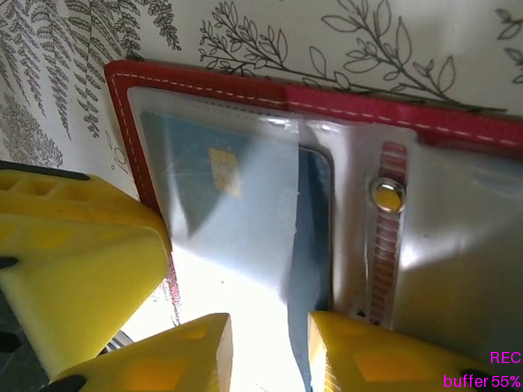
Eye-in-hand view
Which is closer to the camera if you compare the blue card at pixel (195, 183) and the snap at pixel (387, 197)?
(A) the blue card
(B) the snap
B

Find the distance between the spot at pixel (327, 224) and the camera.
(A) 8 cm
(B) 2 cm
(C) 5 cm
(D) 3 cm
A

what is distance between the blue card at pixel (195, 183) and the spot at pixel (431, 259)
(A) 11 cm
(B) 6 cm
B

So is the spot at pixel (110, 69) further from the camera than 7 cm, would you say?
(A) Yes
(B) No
A

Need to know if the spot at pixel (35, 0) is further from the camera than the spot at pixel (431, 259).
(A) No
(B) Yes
B

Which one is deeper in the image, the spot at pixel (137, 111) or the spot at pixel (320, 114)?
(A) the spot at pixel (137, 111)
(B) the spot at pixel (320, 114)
A

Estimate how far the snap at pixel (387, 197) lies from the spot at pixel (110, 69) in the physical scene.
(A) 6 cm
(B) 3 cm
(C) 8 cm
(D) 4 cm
C

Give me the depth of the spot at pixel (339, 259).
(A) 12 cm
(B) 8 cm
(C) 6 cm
B

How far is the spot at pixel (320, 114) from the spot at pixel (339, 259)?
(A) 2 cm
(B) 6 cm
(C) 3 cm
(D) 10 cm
C

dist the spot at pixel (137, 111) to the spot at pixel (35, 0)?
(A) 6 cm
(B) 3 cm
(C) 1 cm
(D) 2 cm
A

